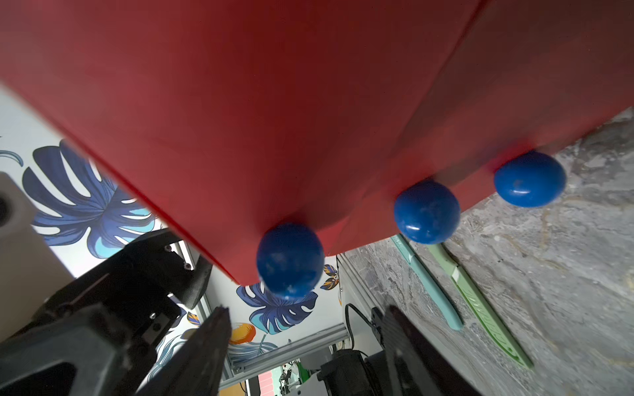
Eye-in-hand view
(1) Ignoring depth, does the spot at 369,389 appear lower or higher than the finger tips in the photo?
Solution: lower
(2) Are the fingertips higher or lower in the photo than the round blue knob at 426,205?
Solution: lower
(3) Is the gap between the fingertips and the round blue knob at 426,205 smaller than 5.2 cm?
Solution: nope
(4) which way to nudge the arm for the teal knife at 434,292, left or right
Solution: right
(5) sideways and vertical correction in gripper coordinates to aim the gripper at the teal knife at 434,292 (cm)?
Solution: 15.8 cm right, 13.8 cm down
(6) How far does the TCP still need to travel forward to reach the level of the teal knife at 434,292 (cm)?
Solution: 13.5 cm
